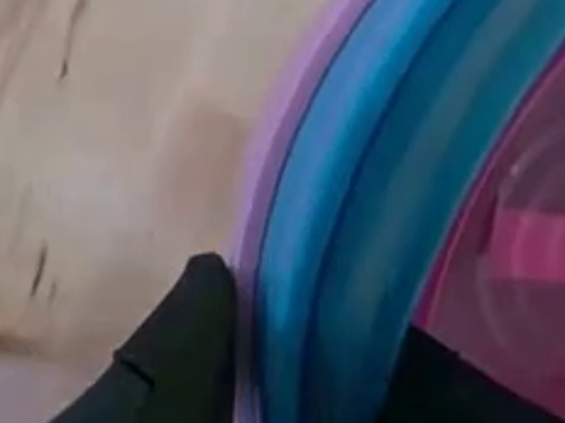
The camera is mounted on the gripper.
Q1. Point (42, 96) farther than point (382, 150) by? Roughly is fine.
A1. 14 centimetres more distance.

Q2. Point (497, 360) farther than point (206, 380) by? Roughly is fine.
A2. 8 centimetres more distance.

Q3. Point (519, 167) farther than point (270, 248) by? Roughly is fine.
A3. 5 centimetres more distance.

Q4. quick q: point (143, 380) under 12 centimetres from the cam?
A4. Yes.

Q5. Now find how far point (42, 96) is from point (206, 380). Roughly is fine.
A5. The distance is about 17 centimetres.

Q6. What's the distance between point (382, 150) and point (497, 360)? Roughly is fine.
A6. I get 8 centimetres.

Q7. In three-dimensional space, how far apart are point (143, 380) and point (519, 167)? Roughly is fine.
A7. The distance is about 9 centimetres.

